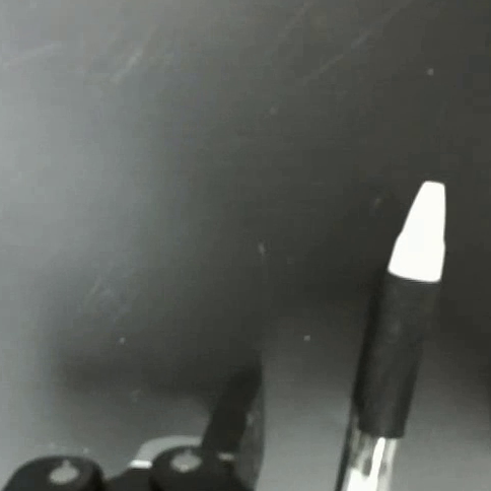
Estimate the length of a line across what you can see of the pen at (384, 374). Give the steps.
Real size ~ 1.3 cm
Endpoints: (357, 368), (415, 382)
Apparent size = sqrt((415 - 357)**2 + (382 - 368)**2) = 60 px
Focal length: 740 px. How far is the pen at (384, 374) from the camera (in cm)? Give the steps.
Distance from the camera = focal length * real size / apparent size = 740 * 1.3 / 60 = 16.0 cm
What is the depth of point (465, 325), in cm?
16.4
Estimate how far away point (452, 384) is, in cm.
16.7
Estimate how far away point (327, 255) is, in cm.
15.7
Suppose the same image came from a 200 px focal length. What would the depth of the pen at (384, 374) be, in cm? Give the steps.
Distance from the camera = focal length * real size / apparent size = 200 * 1.3 / 60 = 4.3 cm
